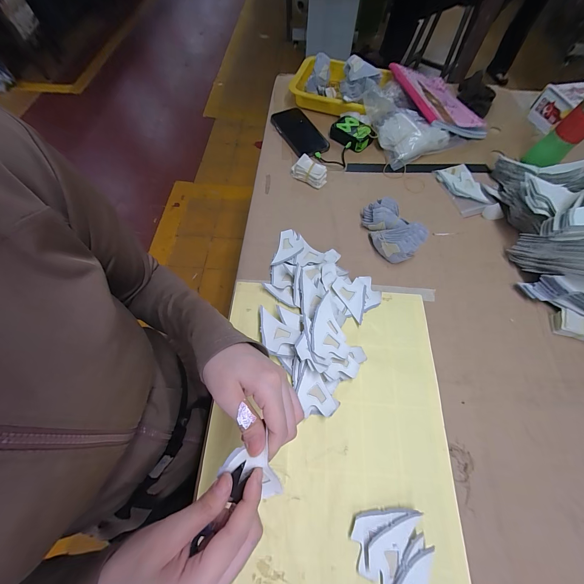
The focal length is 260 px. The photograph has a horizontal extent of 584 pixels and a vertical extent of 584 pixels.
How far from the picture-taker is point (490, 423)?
13.91 inches

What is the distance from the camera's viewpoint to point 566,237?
1.321 ft

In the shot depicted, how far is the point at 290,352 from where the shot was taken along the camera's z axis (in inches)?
14.91

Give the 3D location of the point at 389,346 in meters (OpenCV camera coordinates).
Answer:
(0.150, 0.085, 0.405)

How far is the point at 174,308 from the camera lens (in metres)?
0.30

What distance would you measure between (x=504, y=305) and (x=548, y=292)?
0.203ft

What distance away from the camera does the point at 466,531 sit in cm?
30.1

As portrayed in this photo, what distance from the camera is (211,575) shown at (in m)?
0.17

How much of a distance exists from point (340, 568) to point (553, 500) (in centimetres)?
26.5

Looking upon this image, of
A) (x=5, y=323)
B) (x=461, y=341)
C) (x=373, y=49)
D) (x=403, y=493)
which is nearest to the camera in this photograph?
(x=5, y=323)

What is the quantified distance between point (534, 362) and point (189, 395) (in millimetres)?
528

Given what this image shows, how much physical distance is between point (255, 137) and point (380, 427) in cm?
171.3

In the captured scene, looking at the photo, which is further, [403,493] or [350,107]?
[350,107]

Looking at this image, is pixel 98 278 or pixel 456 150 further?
pixel 456 150

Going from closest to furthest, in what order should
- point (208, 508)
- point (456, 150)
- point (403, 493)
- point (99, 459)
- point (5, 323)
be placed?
point (5, 323), point (208, 508), point (99, 459), point (403, 493), point (456, 150)

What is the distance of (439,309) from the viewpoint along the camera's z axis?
0.43 metres

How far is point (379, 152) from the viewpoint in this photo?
0.58 m

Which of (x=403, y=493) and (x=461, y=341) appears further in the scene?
(x=461, y=341)

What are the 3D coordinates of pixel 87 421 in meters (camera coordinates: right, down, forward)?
(-0.161, 0.102, 0.205)

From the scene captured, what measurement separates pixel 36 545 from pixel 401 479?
35.0cm

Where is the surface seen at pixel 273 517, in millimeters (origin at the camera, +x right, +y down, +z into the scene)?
(-22, 265, 308)

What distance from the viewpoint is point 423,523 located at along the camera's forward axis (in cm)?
29.6

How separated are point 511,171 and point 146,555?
751 mm
